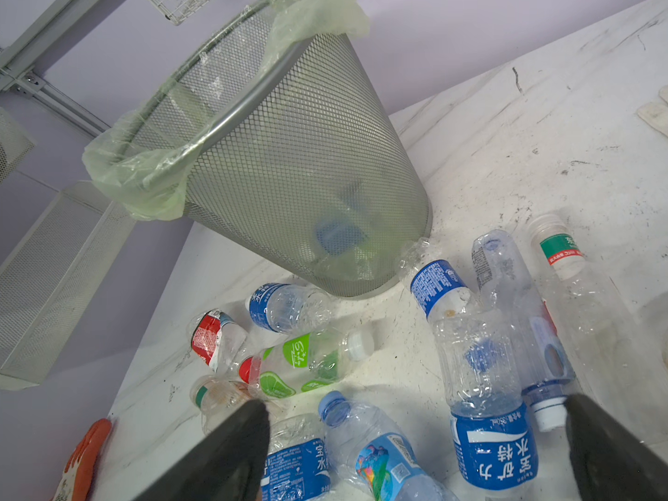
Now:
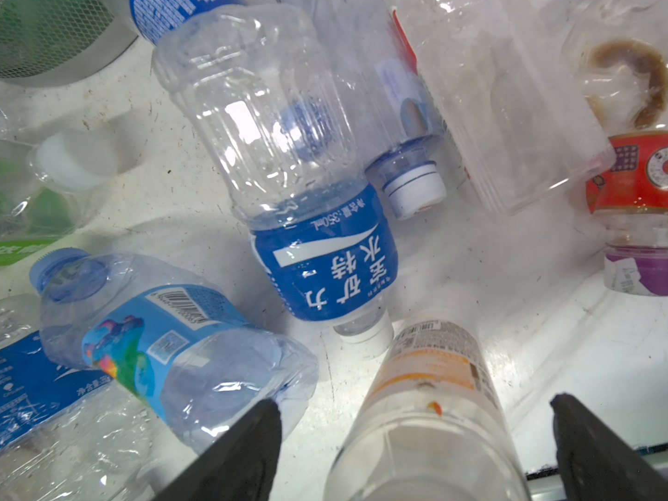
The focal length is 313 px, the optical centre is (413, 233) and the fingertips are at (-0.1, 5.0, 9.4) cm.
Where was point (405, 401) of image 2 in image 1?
out of view
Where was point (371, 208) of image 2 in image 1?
[524, 419]
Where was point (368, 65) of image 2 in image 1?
[525, 317]
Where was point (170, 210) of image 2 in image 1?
[390, 381]
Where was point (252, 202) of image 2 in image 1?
[462, 400]
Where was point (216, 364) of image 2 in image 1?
[422, 495]
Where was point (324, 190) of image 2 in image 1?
[500, 402]
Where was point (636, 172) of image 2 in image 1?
out of view
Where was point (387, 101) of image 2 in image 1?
[538, 351]
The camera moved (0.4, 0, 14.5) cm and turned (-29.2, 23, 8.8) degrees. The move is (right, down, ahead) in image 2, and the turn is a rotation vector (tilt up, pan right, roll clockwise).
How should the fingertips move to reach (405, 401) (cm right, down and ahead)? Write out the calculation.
In image 1: out of view, so can't triangulate
Depth by eye ≈ 9.3 cm
Right of the camera ≈ -0.2 cm
Down from the camera ≈ 4.7 cm
From the fingertips = (right, down, depth) - fingertips = (-0.2, 4.7, 9.3) - (-0.1, 5.0, 9.4) = (-0.1, -0.3, -0.1) cm
Is that point where the fingertips would close? yes
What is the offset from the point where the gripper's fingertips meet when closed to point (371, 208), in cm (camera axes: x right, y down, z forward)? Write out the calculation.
In image 1: (524, 419)
Lens distortion: small
Corrected for the turn = (524, 419) rotated by (29.2, -23, -8.8) degrees = (397, 229)
Parallax in x = 397 - 371 = 26 px
Pixels from centre = 397 - 413 = -16 px
Depth = (focal length × move right - pixels from centre × move ahead) / parallax = (313 × 0.4 - (-16) × 14.5) / 26 = (125.2 - (-232)) / 26 = 357.2 / 26 = 13.7 cm
Right of the camera = (x - centre x) × depth / focal length = (371 - 413) × 13.7 / 313 = -1.8 cm
Down from the camera = (y - centre y) × depth / focal length = (208 - 233) × 13.7 / 313 = -1.1 cm
From the fingertips = (right, down, depth) - fingertips = (-1.8, -1.1, 13.7) - (-0.1, 5.0, 9.4) = (-1.7, -6.1, 4.3) cm
Is that point where the fingertips would close? no
